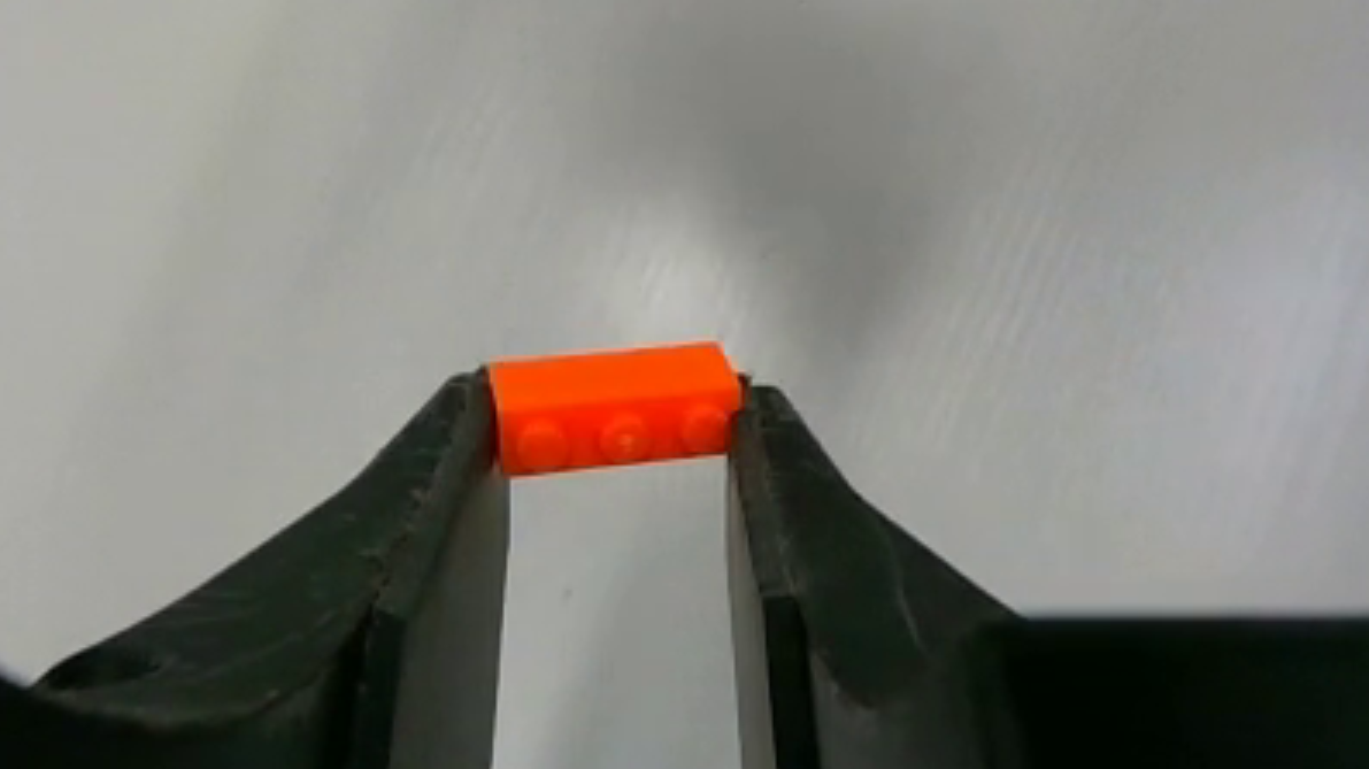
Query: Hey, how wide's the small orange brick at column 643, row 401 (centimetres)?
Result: Probably around 1.1 cm.
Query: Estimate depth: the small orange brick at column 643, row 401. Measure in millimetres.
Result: Somewhere near 130 mm.
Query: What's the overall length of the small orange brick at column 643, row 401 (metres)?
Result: Around 0.023 m, longest side.
